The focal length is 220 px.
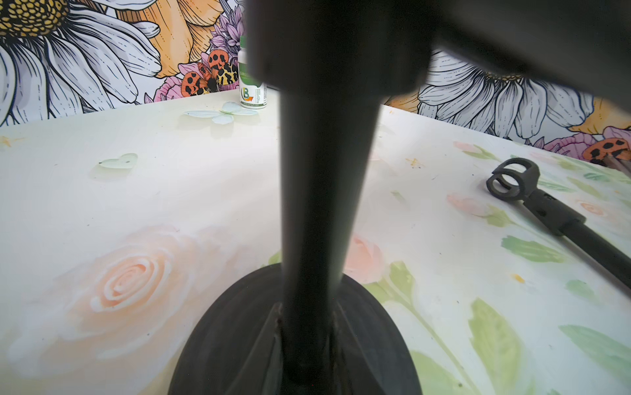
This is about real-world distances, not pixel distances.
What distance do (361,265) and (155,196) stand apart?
19.2 centimetres

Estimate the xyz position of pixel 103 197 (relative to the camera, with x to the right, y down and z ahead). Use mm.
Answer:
(-184, 5, 198)

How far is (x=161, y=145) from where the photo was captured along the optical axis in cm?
28.1

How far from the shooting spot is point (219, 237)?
0.17 metres

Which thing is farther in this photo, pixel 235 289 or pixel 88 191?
pixel 88 191

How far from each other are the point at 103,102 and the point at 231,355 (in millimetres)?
459

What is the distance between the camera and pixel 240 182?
9.29 inches

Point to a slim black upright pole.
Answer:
(324, 191)

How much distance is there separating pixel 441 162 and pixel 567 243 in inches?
6.04

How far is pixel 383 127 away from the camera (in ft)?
1.36

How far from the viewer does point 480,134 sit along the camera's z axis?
1.453ft

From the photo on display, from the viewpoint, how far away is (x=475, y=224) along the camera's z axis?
218mm

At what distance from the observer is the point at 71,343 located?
112mm

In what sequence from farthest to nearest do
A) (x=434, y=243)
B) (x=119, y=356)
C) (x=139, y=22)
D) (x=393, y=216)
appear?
1. (x=139, y=22)
2. (x=393, y=216)
3. (x=434, y=243)
4. (x=119, y=356)

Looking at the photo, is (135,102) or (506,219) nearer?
(506,219)

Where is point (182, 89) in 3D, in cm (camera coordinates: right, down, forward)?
(-26.5, -20.1, 46.6)

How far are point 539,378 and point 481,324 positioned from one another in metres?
0.03

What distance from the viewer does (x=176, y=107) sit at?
382 mm
